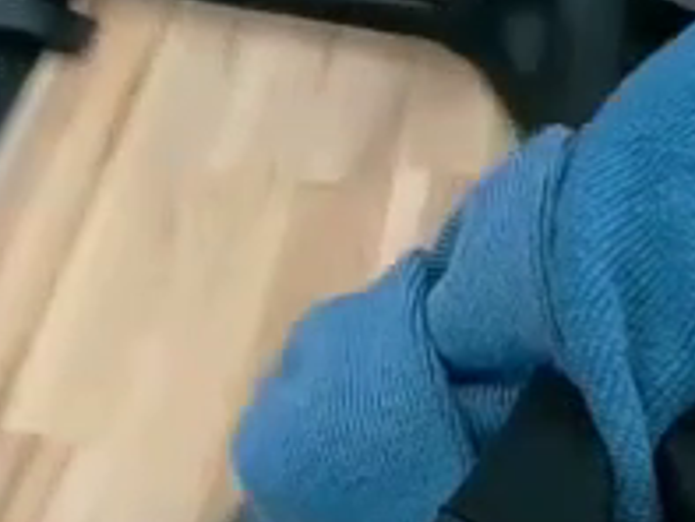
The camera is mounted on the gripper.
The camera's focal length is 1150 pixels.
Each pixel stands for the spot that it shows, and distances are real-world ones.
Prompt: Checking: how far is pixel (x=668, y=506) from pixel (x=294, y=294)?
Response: 43.6 centimeters

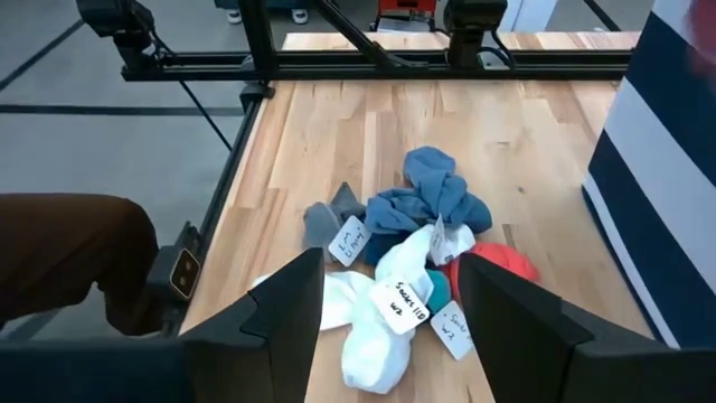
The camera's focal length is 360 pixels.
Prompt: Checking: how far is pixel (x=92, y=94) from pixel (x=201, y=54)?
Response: 176.6 centimeters

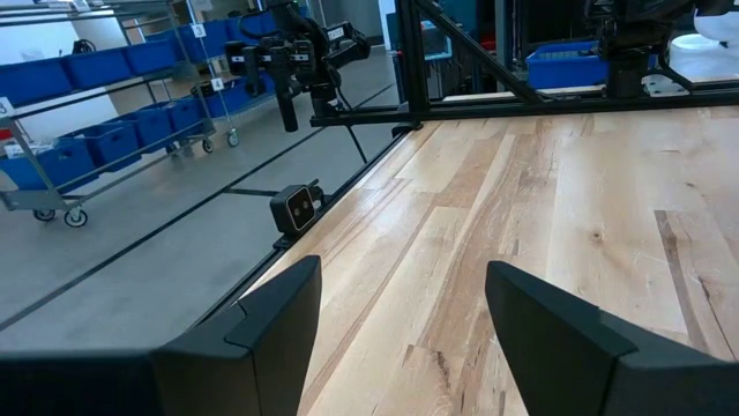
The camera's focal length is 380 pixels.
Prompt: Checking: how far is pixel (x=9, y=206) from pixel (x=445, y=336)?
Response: 362.9 centimeters

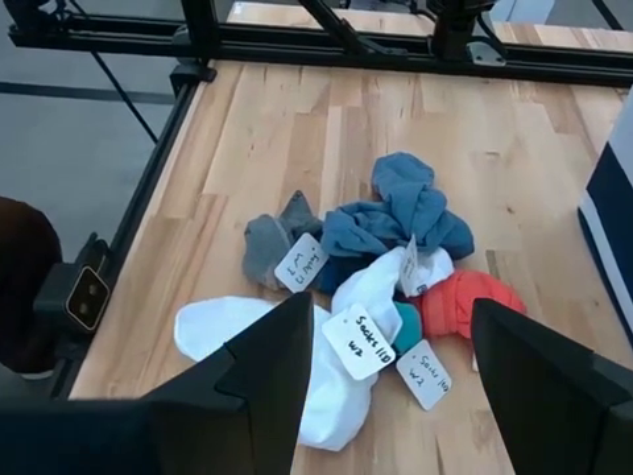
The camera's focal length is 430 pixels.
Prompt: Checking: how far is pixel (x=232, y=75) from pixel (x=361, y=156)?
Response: 24.6 centimeters

